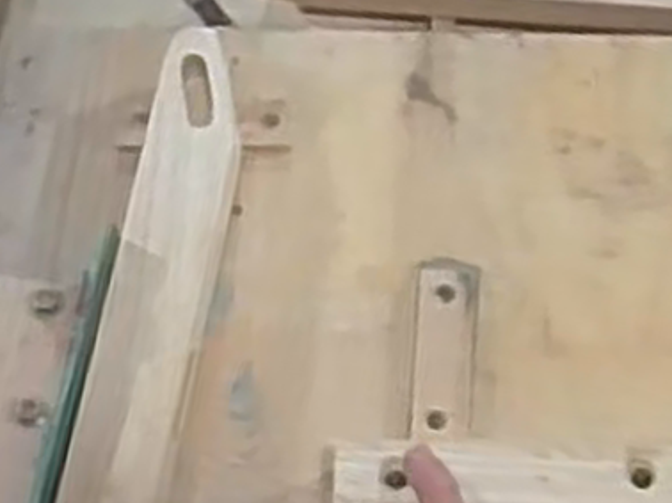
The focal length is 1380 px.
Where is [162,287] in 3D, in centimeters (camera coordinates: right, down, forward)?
(-7.4, 1.6, 59.9)

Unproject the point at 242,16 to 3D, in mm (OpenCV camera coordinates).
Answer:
(-49, -124, 739)

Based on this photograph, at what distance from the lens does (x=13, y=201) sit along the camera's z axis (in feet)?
2.18

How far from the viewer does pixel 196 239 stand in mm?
608

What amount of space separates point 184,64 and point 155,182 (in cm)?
6.2

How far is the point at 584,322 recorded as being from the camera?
2.064 feet

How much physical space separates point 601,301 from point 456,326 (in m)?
0.07

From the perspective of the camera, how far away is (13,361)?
57.0 cm

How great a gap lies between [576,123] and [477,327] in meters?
0.12

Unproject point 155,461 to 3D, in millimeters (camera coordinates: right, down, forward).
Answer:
(-74, 87, 572)

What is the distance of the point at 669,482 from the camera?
55.9cm

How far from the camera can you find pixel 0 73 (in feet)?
2.25

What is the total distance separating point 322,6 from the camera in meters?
0.71

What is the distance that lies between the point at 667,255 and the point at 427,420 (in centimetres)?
14.2

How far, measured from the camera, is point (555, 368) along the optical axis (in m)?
0.62

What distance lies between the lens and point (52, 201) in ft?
2.17
